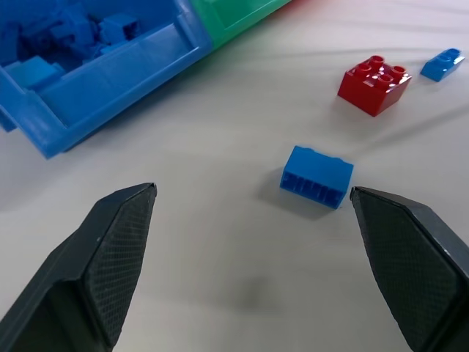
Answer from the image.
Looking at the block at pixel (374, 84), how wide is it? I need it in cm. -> 4.0cm.
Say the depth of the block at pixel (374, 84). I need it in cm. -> 18.9cm.
